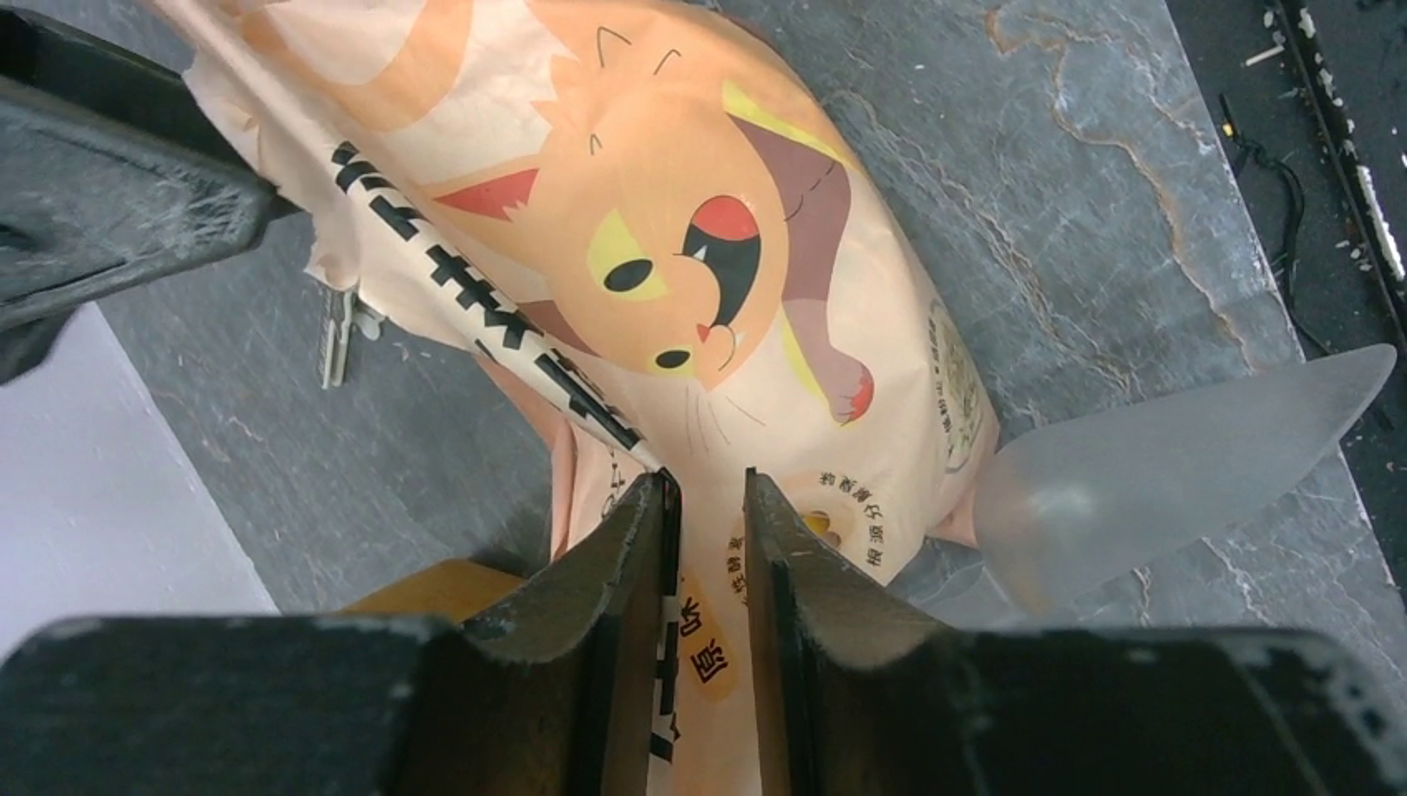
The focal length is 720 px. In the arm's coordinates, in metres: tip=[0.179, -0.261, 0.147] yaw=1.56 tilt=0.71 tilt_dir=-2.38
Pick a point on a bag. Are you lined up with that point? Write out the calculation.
Bag: pixel (598, 133)
Spot straight below the gripper: (782, 427)
Offset right in the picture ≈ -0.056 m
Offset up in the picture ≈ 0.067 m
Picture right, in the arm's axes = (cos(yaw), sin(yaw)) = (cos(1.56), sin(1.56)) = (0.011, 1.000)
Picture up, in the arm's axes = (-sin(yaw), cos(yaw)) = (-1.000, 0.011)
Move = offset right × picture right + offset up × picture up = -0.056 × (0.011, 1.000) + 0.067 × (-1.000, 0.011) = (-0.068, -0.055) m
New position = tip + move = (0.179, -0.261) + (-0.068, -0.055) = (0.111, -0.316) m
Distance to move = √((-0.068)² + (-0.055)²) = 0.087 m
Lined up (within 0.02 m)? 0.087 ≥ 0.02, so no
